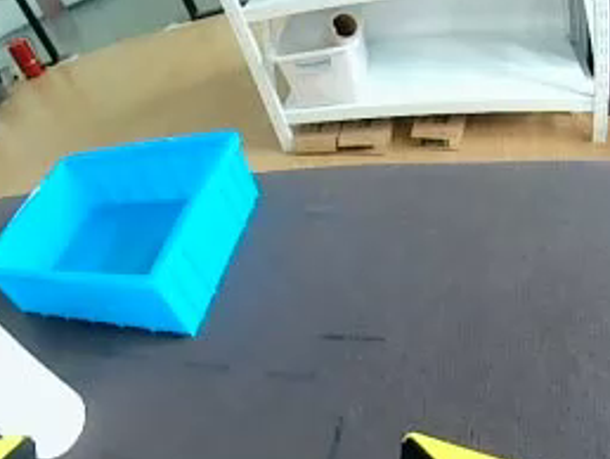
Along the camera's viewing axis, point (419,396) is 0.29 m out.
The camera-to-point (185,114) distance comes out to 2.43 m.
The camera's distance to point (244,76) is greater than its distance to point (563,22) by 0.93 m.
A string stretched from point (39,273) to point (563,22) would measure 1.90 m.
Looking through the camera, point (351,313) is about 0.35 m away.
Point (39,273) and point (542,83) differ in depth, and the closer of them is point (39,273).
